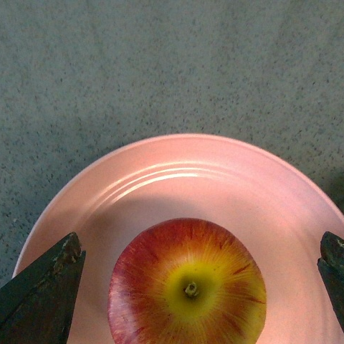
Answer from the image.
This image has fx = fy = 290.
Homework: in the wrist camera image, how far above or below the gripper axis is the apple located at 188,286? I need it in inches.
down 1 inch
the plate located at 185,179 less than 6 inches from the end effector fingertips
yes
